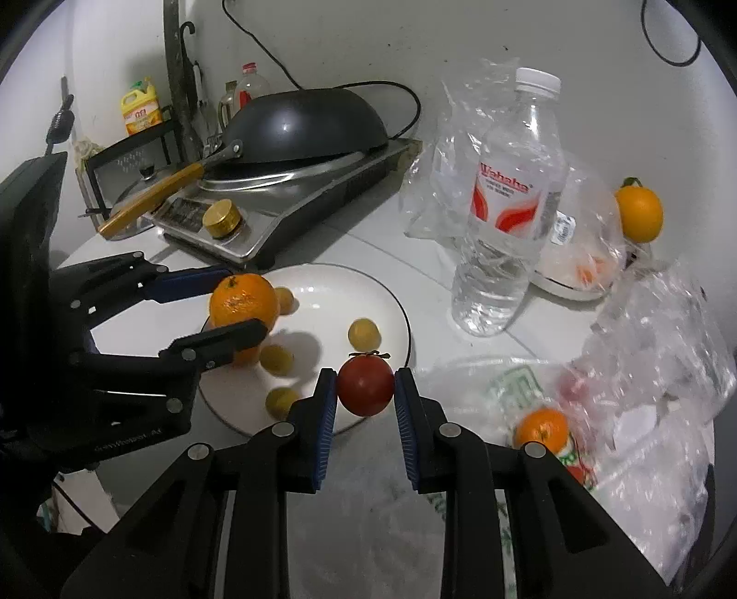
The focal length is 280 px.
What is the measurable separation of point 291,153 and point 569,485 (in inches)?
16.44

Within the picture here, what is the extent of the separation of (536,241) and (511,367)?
95mm

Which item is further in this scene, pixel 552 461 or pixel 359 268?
pixel 359 268

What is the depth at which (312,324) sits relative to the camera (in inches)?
10.16

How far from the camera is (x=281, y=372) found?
21.2 cm

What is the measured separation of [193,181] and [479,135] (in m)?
0.377

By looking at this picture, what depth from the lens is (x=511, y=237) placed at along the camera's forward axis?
17.6 cm

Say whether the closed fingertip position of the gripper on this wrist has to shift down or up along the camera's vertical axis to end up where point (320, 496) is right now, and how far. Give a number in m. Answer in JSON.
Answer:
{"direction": "down", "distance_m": 0.093}

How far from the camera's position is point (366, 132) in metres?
0.386

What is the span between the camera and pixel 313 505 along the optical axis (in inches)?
5.86

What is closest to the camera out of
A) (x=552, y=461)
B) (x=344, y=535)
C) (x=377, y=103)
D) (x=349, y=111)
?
(x=552, y=461)

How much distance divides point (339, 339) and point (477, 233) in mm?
144

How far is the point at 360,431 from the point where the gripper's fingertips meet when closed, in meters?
0.084

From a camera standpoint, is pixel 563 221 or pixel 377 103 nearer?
pixel 563 221

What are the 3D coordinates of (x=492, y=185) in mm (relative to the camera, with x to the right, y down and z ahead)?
(87, -78, 168)

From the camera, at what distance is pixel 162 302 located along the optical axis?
144mm

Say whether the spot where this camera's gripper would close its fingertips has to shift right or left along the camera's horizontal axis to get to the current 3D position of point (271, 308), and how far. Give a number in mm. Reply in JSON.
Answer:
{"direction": "left", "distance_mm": 56}

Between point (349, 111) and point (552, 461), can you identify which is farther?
point (349, 111)

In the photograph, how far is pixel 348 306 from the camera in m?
0.264

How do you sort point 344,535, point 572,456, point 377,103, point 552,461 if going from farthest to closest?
point 377,103 → point 572,456 → point 344,535 → point 552,461

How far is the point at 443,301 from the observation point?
0.939 ft

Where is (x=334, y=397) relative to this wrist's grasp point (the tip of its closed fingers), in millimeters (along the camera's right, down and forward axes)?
(-13, 2, -23)

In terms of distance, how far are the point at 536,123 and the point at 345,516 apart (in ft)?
0.932

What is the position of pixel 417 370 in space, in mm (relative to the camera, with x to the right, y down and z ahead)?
(44, 58, 228)

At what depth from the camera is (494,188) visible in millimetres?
168

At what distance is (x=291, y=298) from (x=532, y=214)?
213 mm

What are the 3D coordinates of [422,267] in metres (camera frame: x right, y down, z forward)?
(0.068, -0.040, 0.328)
